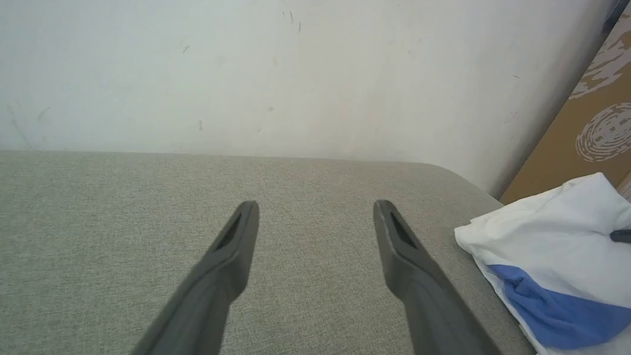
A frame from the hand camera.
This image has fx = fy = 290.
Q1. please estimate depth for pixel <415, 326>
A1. 69 mm.

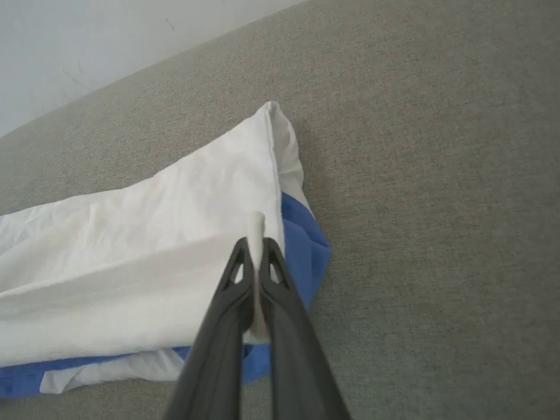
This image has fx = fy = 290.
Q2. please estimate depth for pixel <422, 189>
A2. 184 mm.

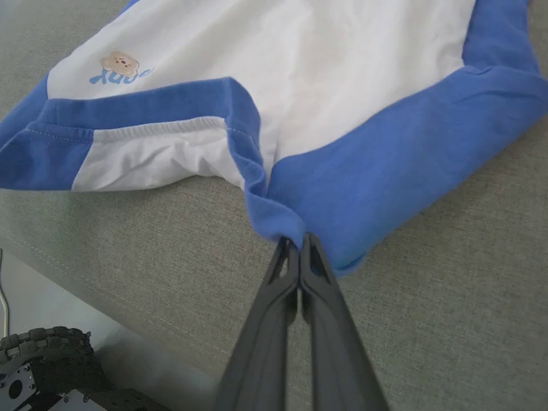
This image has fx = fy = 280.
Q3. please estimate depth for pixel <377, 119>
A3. 179 mm.

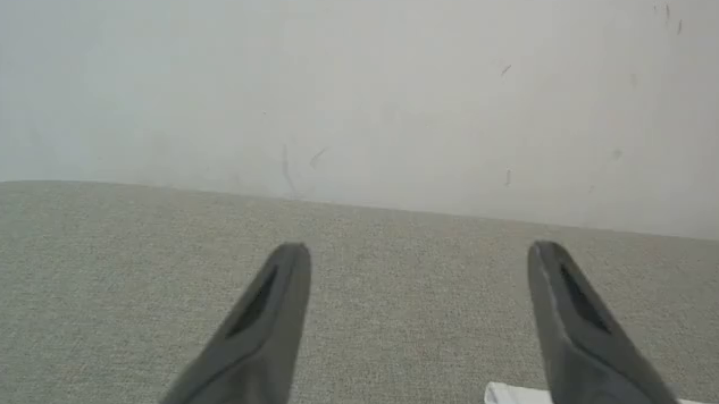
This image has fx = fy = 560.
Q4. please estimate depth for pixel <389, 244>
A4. 464 mm.

